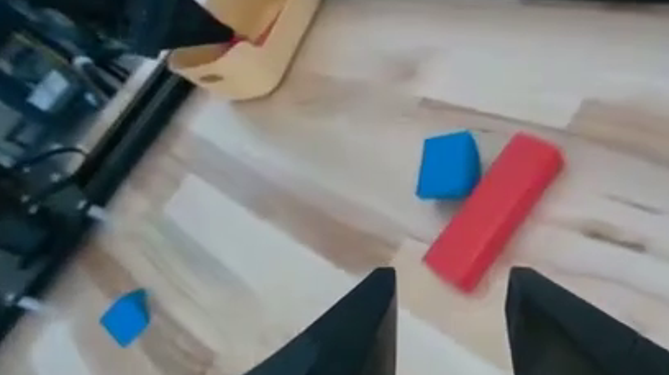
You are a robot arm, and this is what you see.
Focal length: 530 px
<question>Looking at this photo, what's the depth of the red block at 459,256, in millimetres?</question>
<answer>Maybe 278 mm.</answer>
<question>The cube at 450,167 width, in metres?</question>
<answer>About 0.034 m.</answer>
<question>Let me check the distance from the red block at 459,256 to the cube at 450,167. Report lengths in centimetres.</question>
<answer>Best guess: 5.4 cm.</answer>
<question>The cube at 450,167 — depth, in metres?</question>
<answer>0.303 m from the camera.</answer>
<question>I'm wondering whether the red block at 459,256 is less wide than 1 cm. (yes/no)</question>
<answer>No.</answer>
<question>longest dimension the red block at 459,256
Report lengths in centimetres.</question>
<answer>I'd put the red block at 459,256 at 9.1 cm.</answer>
